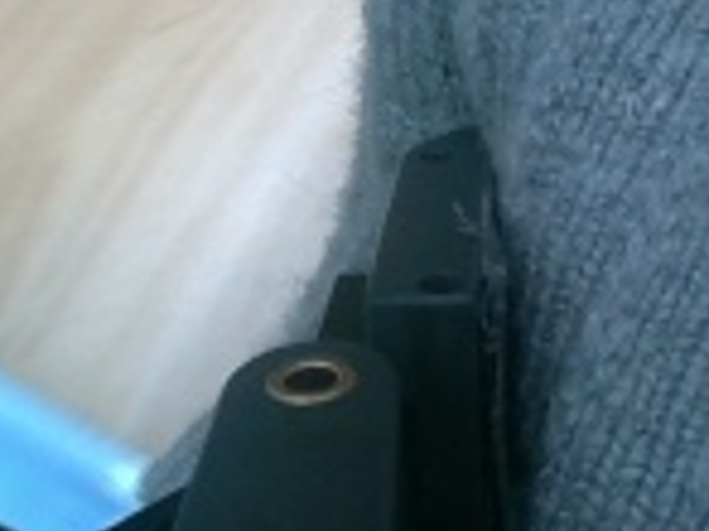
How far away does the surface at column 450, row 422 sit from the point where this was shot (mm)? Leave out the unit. 80
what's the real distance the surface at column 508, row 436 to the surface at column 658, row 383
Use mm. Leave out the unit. 13
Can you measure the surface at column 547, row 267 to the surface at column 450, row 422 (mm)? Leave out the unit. 18
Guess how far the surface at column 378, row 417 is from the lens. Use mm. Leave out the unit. 71
